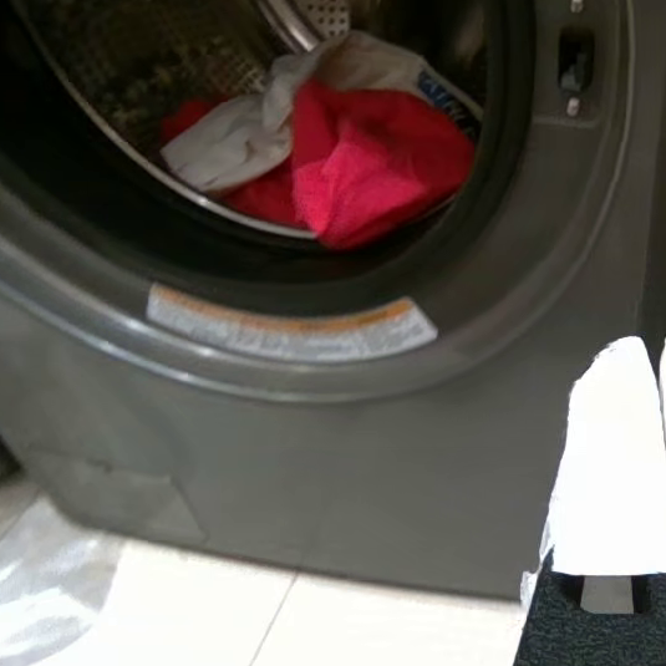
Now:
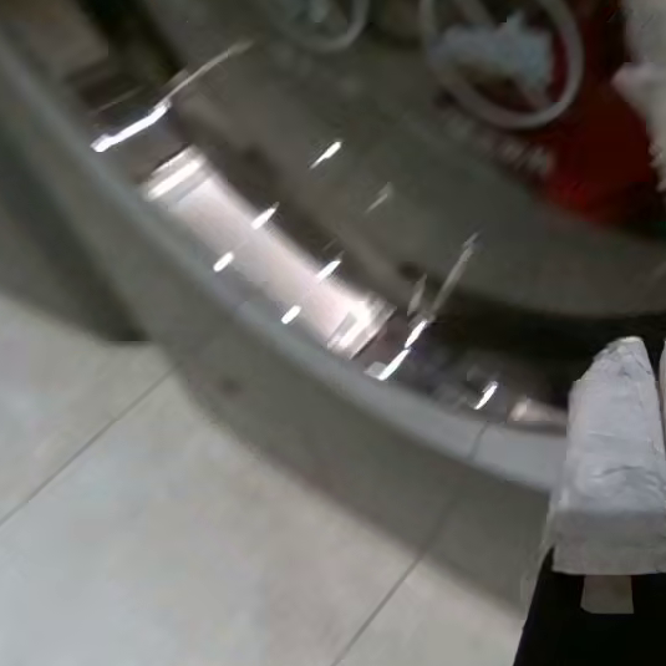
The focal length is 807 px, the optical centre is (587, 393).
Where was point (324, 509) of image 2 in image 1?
[204, 565]
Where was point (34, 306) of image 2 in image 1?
out of view
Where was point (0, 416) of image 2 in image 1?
out of view
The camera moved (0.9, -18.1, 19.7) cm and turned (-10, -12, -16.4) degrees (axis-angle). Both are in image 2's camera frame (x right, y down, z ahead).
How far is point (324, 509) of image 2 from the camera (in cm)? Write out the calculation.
In image 1: (204, 565)
Lens distortion: small
Corrected for the turn = (204, 565) rotated by (10, 12, 16.4) degrees = (386, 334)
Shift in y = 334 − 509 = -175 px
Pixels from centre = 334 − 393 = -59 px
Depth = (focal length × move down − pixels from centre × move ahead) ÷ shift = (807 × (-18.1) − (-59) × 19.7) ÷ (-175) = (-14606.7 − (-1162.3)) ÷ (-175) = -13444.4 ÷ (-175) = 76.8 cm
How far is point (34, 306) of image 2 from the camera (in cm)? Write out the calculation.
In image 1: out of view, so can't triangulate
Depth by eye ≈ 86.0 cm
